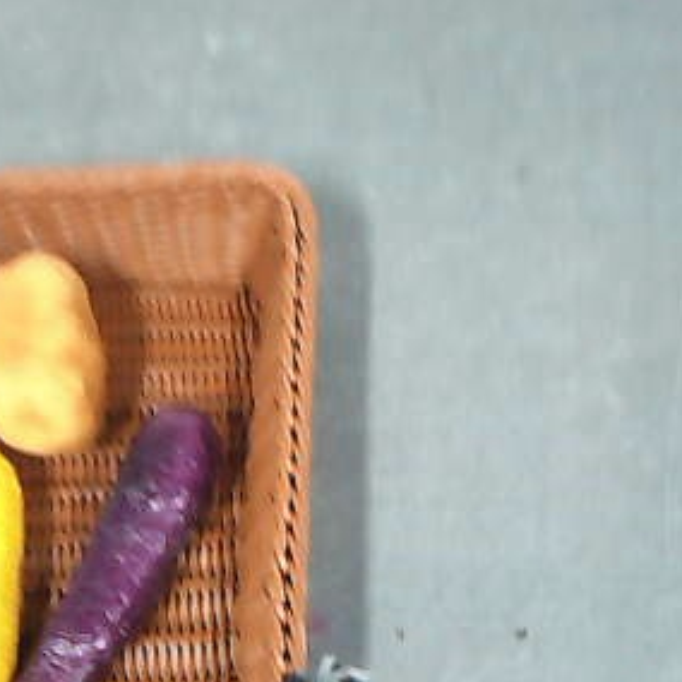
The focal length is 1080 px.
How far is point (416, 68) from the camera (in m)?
0.587
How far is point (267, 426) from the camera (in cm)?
46.9
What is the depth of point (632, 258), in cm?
53.6
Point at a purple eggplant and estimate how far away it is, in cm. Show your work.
Pixel: (164, 486)
Endpoints: (71, 581), (146, 619)
Span in the image = sqrt((146 - 71)**2 + (619 - 581)**2) = 84 px
Real span ~ 3.4 cm
Depth = focal length * real span / span in the image = 1080 * 3.4 / 84 = 43.7 cm
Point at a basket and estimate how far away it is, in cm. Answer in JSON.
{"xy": [193, 253], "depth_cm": 51.9}
